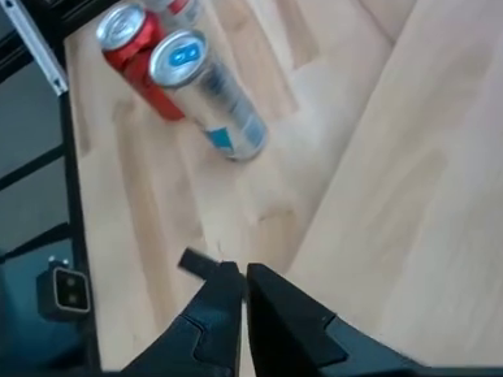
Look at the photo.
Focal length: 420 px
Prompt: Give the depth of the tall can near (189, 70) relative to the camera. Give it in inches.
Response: 12.4 in

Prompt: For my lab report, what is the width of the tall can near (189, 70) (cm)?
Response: 4.8 cm

